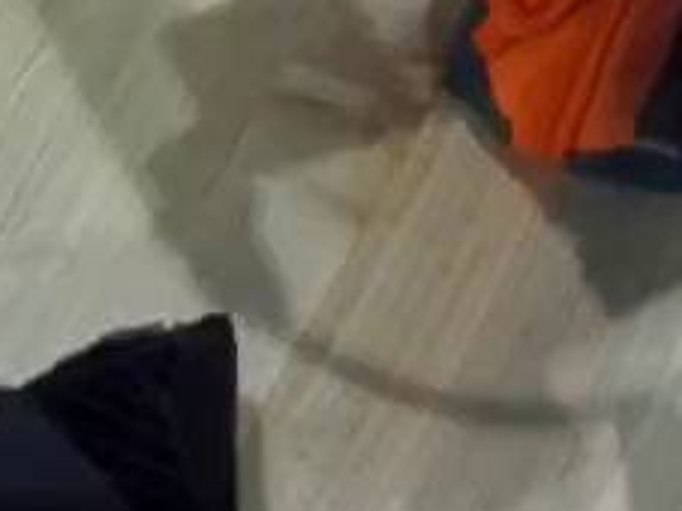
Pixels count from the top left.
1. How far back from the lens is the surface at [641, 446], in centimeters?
It's about 30.0 cm away.
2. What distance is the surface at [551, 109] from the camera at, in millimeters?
Maybe 287 mm.
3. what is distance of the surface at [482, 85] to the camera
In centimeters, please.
I'd say 32.1 cm.
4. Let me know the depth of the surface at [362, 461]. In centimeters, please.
Estimated at 30.0 cm.
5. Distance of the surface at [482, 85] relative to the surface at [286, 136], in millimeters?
I get 59 mm.
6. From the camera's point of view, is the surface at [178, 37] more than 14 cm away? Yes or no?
yes
